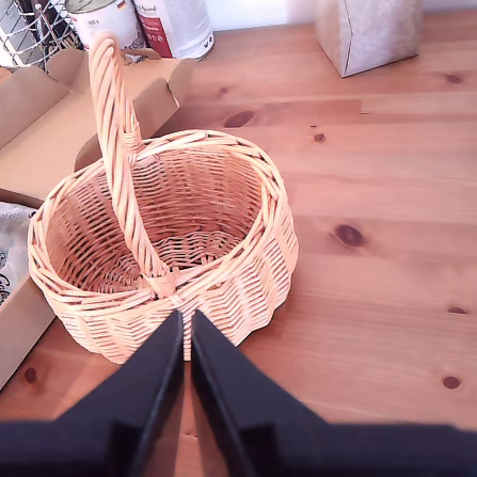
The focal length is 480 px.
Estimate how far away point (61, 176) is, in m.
0.552
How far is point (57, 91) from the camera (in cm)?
68.6
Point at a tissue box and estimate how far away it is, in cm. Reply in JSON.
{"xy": [364, 13], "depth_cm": 55.5}
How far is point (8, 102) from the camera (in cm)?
63.7
